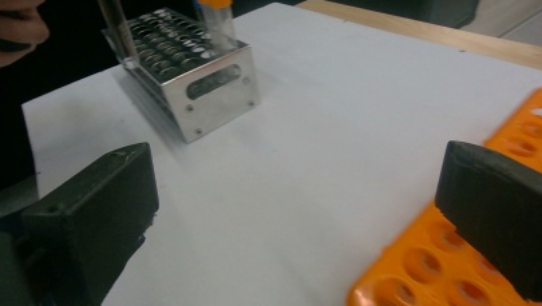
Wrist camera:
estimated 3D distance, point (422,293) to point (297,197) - 13 cm
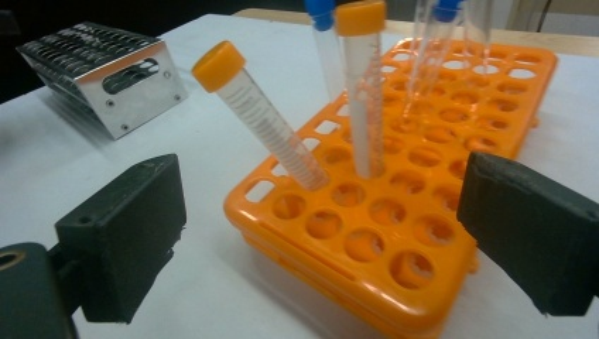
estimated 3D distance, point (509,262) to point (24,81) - 76 cm
